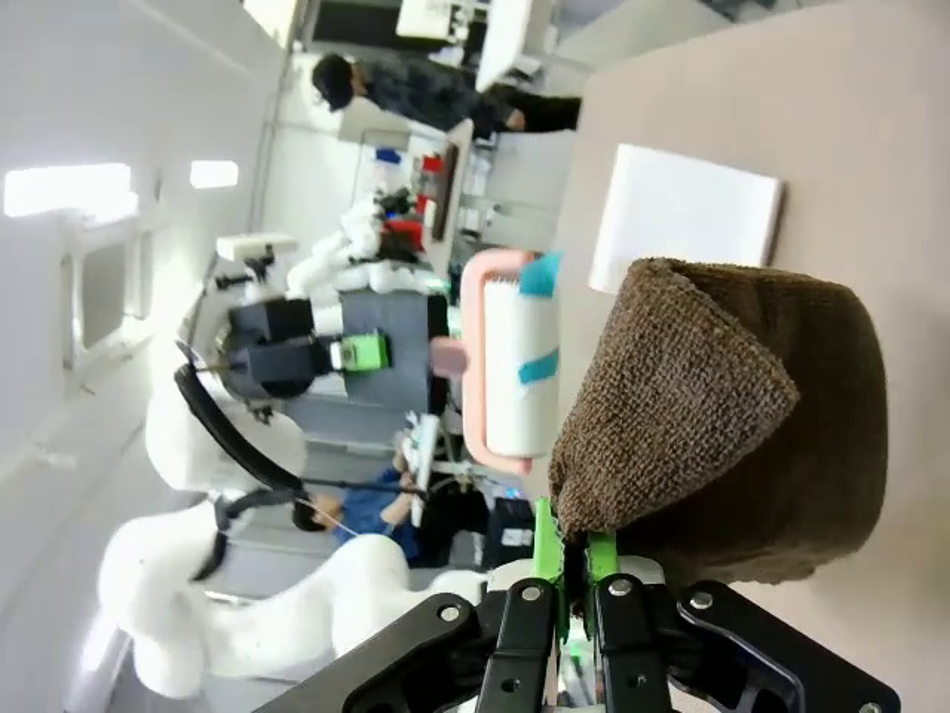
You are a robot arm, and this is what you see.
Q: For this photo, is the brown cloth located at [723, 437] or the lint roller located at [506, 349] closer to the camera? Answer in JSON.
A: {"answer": "brown cloth"}
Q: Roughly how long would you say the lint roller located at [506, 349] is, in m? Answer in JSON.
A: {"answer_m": 0.129}
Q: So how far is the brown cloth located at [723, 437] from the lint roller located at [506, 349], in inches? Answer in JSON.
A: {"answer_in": 7.8}
